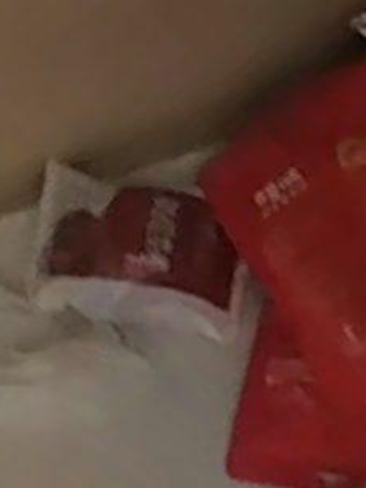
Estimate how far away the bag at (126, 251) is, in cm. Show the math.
Endpoints: (37, 230), (246, 274)
Physical size ≈ 14.3 cm
Size in pixels = sqrt((246 - 37)^2 + (274 - 230)^2) = 214 px
Focal length ≈ 1070 px
Depth = focal length * physical size / size in pixels = 1070 * 14.3 / 214 = 71.5 cm
